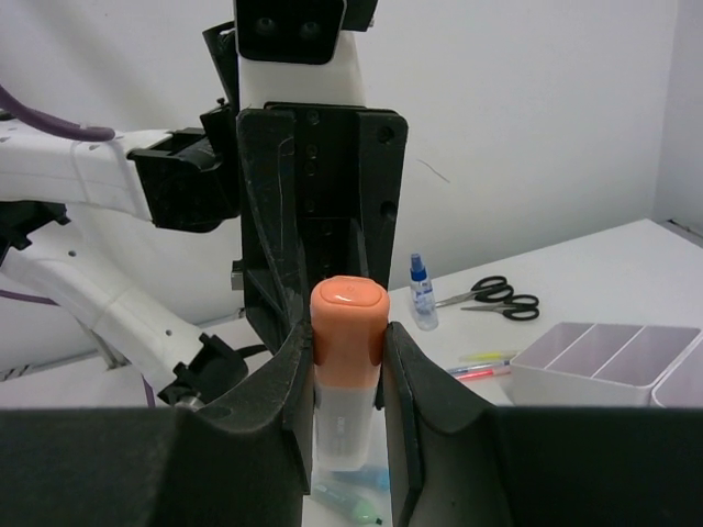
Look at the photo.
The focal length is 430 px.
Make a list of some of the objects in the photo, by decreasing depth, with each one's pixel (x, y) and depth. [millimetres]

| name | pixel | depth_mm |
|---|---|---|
| black scissors | [493, 289] | 696 |
| blue spray bottle | [425, 316] | 648 |
| black scissors | [523, 307] | 645 |
| yellow pen | [491, 356] | 583 |
| blue marker | [376, 478] | 464 |
| white divided tray | [572, 363] | 447 |
| green marker | [355, 507] | 440 |

